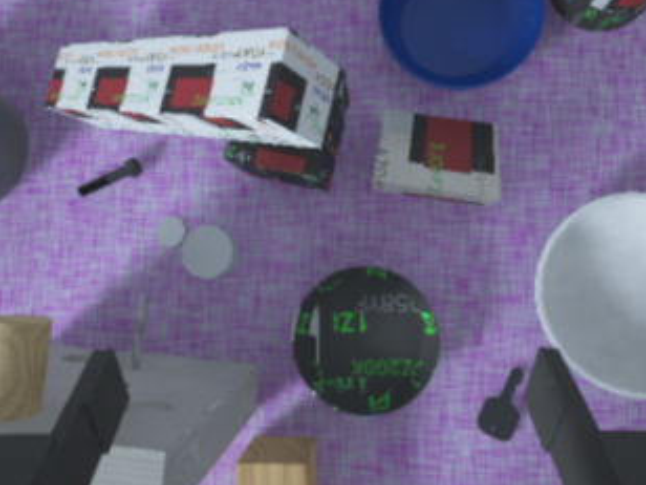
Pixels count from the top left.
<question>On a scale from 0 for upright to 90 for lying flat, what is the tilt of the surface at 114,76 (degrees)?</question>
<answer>62°</answer>
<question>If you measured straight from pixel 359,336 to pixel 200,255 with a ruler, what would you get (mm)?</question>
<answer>113 mm</answer>
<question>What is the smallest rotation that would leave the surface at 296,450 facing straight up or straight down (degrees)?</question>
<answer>90°</answer>
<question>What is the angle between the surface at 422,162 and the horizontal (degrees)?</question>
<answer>34°</answer>
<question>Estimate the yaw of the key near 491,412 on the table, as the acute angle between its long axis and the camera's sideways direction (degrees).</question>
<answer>65°</answer>
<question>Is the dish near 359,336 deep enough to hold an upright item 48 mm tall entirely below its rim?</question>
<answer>no</answer>
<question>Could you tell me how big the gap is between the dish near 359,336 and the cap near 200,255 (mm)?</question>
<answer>53 mm</answer>
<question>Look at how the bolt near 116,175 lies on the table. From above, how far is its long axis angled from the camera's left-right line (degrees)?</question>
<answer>24°</answer>
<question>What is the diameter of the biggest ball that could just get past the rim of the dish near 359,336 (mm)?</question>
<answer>84 mm</answer>
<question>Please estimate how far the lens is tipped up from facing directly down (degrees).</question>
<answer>6°</answer>
